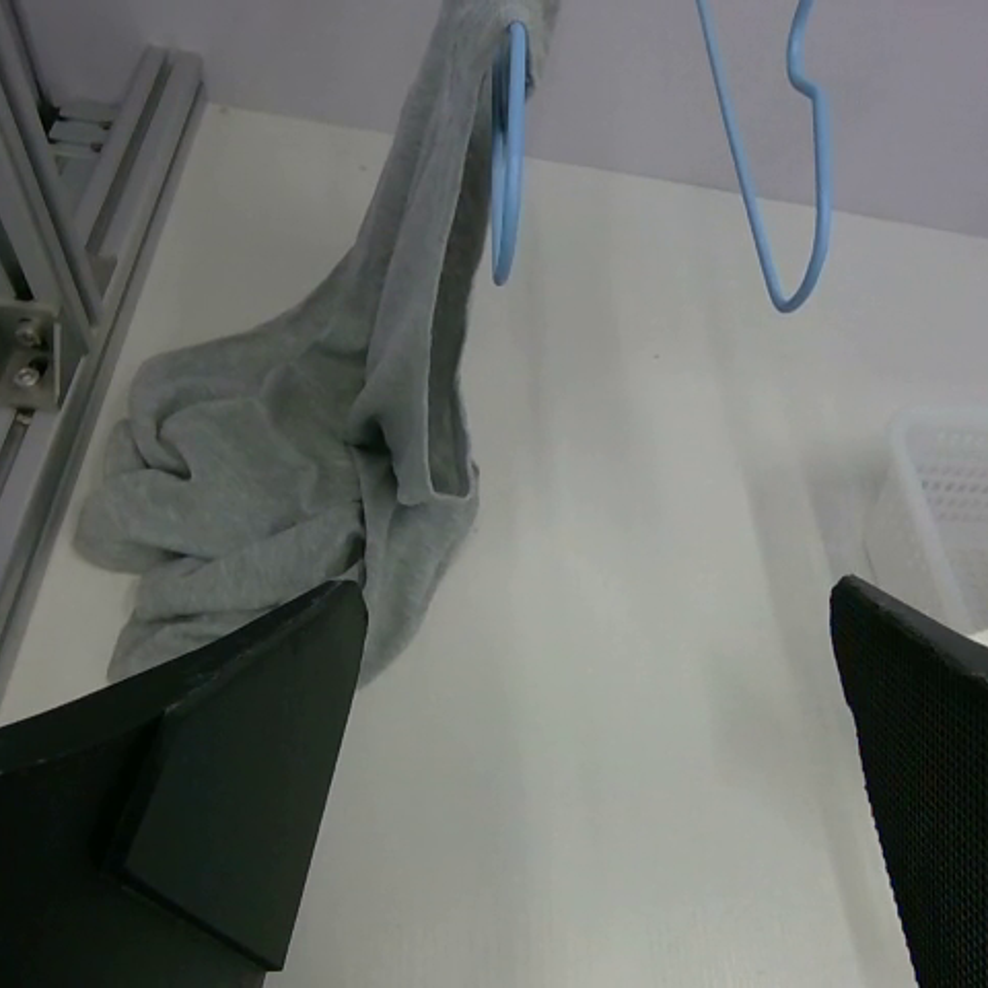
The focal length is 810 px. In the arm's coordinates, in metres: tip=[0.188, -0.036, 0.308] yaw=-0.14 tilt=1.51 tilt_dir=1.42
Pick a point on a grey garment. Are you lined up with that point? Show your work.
Grey garment: at (289, 457)
Spot straight below the gripper: (438, 894)
Gap right in the picture ≈ -0.112 m
Gap up in the picture ≈ 0.210 m
Picture right, in the arm's axes = (cos(yaw), sin(yaw)) = (cos(-0.14), sin(-0.14)) = (0.990, -0.140)
Picture up, in the arm's axes = (-sin(yaw), cos(yaw)) = (0.140, 0.990)
Move = gap right × picture right + gap up × picture up = -0.112 × (0.990, -0.140) + 0.210 × (0.140, 0.990) = (-0.081, 0.224) m
Goal = tip + move = (0.188, -0.036) + (-0.081, 0.224) = (0.107, 0.188) m
Distance to move = √((-0.081)² + 0.224²) = 0.238 m
Lined up (within 0.02 m)? 0.238 ≥ 0.02, so no
